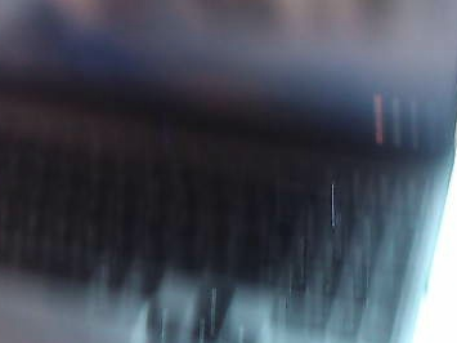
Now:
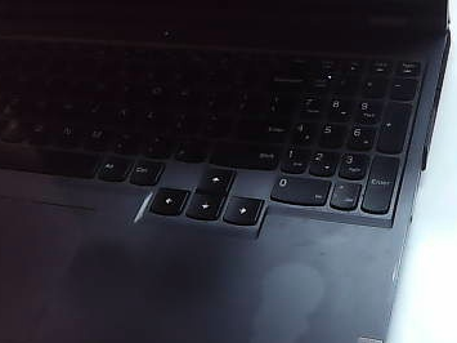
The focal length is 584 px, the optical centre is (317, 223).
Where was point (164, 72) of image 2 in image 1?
[162, 175]
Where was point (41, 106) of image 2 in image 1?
[35, 203]
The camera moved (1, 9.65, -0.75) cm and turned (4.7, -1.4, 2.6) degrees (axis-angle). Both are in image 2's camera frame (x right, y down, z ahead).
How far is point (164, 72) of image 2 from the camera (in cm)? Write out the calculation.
In image 1: (162, 175)
Lens distortion: small
With the camera's turn undone = (162, 175) rotated by (-4.7, 1.4, -2.6) degrees = (177, 230)
Disparity in y = 230 - 72 = 158 px
Pixels from centre = 230 - 223 = 7 px
Depth = (focal length * move down - pixels from centre * move ahead) / disparity = (584 * 9.65 - 7 * (-0.75)) / 158 = (5635.6 - (-5.25)) / 158 = 5640.85 / 158 = 35.7 cm
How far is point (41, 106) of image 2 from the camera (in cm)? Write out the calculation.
In image 1: (35, 203)
Lens distortion: small
With the camera's turn undone = (35, 203) rotated by (-4.7, 1.4, -2.6) degrees = (52, 263)
Disparity in y = 263 - 106 = 157 px
Pixels from centre = 263 - 223 = 40 px
Depth = (focal length * move down - pixels from centre * move ahead) / disparity = (584 * 9.65 - 40 * (-0.75)) / 157 = (5635.6 - (-30)) / 157 = 5665.6 / 157 = 36.1 cm
